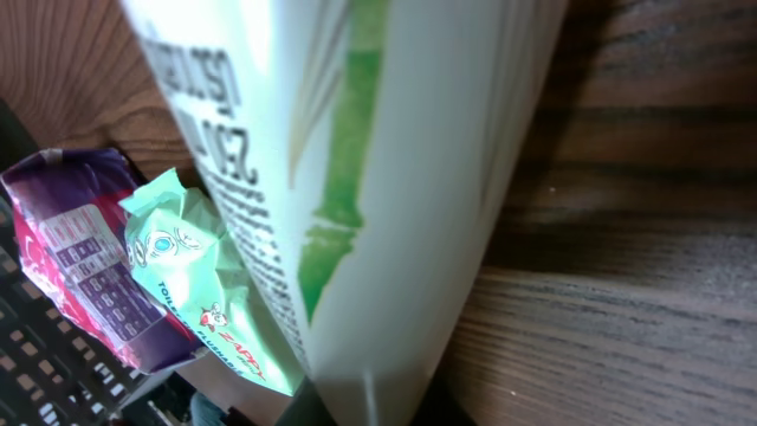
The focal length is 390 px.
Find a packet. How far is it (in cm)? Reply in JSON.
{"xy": [187, 266], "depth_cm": 16.4}
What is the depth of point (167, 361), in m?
0.208
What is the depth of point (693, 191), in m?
0.062
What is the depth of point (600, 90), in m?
0.062
